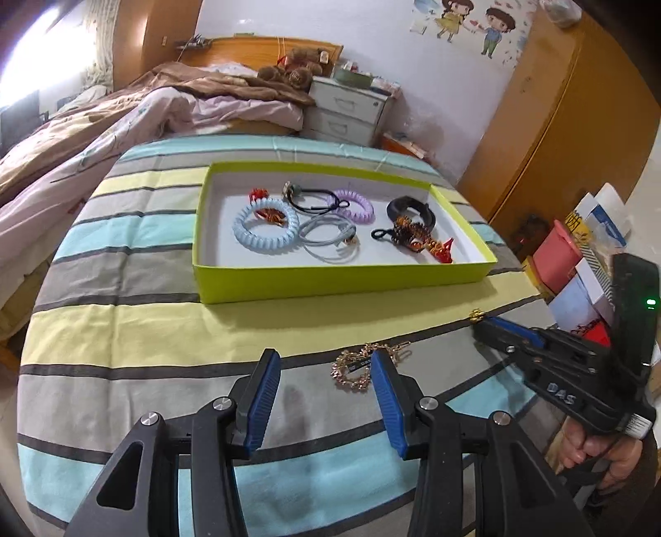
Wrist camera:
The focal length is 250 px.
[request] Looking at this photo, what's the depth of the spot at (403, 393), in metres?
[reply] approximately 0.084m
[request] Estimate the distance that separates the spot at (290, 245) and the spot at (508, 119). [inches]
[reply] approximately 55.6in
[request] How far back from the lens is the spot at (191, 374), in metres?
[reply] approximately 0.123m
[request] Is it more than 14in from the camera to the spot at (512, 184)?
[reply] yes
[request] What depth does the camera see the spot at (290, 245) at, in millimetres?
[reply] approximately 204mm
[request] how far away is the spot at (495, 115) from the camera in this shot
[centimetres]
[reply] approximately 103.0cm
